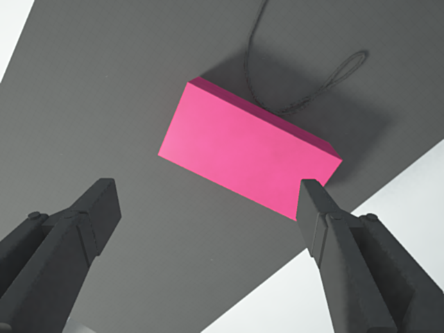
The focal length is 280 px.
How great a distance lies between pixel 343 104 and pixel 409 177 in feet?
4.169

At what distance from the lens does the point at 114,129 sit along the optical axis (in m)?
0.430

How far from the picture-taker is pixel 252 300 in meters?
1.816

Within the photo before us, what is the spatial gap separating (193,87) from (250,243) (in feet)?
0.964

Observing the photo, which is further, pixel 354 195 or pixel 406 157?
pixel 354 195

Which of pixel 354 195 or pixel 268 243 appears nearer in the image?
pixel 354 195

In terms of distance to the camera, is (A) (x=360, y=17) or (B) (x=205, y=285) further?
(B) (x=205, y=285)

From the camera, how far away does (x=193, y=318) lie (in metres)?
0.579

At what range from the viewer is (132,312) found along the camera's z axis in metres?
0.590

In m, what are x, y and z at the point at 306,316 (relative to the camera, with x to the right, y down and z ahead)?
(0.558, 0.982, 1.823)

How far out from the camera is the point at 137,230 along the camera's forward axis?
0.503 meters

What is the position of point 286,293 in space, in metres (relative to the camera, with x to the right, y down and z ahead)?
(0.408, 0.805, 1.764)

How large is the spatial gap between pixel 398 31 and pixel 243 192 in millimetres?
278

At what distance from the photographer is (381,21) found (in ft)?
1.112

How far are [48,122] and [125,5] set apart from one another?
0.718 feet

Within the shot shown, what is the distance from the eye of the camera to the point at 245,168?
1.175 ft

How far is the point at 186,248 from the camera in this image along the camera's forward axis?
508mm

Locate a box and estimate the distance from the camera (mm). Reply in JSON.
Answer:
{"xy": [245, 147], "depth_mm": 347}
